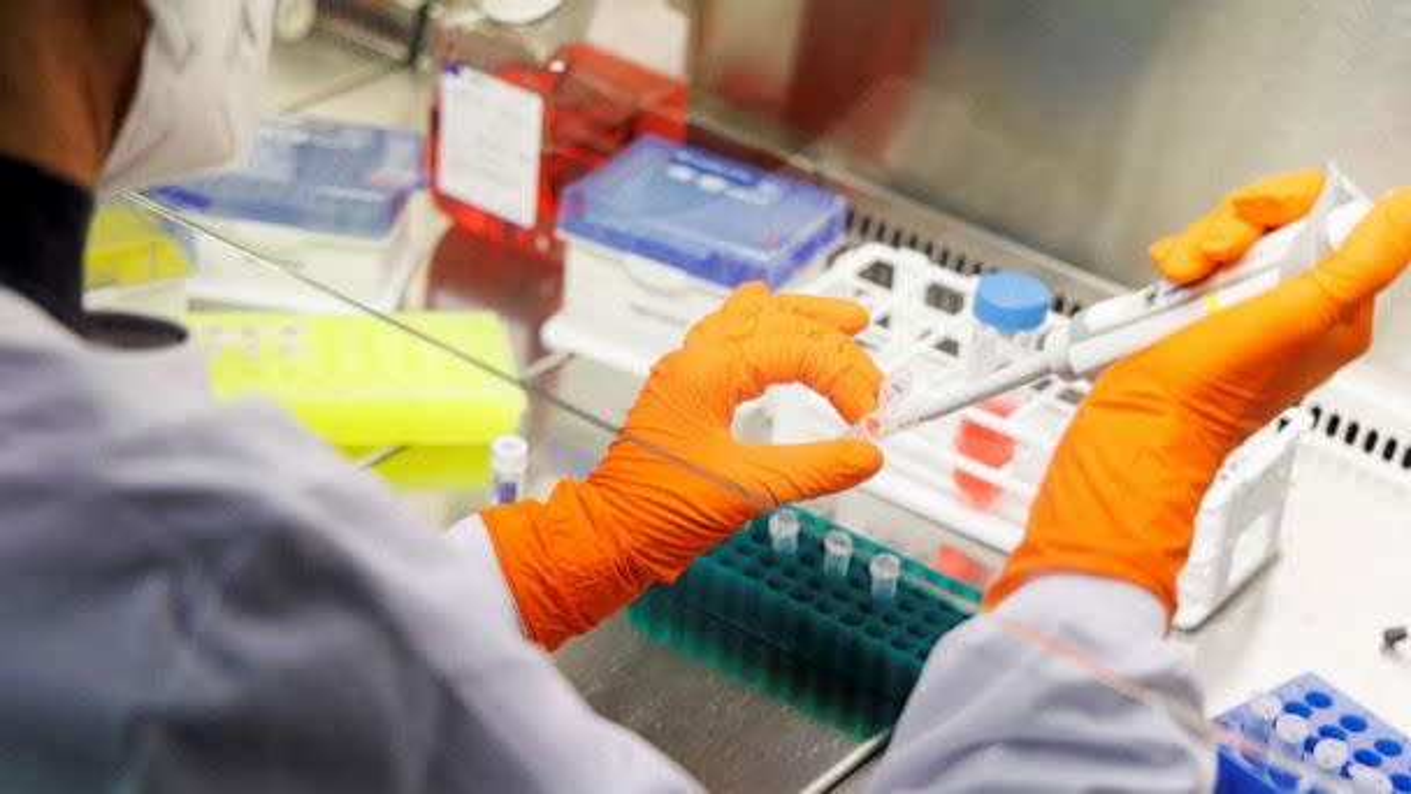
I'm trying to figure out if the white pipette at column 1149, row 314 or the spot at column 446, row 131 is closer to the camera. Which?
The white pipette at column 1149, row 314
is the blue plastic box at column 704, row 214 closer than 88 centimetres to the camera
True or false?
False
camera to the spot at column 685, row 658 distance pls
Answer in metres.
1.110 metres
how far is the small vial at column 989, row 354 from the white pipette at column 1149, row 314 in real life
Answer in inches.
4.0 inches
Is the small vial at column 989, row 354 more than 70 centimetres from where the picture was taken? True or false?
True
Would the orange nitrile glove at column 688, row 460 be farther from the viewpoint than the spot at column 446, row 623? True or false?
True
